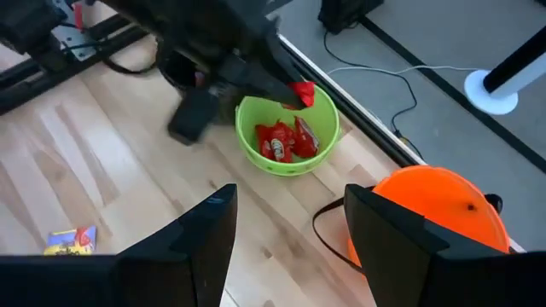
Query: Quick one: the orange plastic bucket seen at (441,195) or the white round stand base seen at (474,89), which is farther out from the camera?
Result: the white round stand base
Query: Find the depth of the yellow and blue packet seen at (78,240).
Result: 436 mm
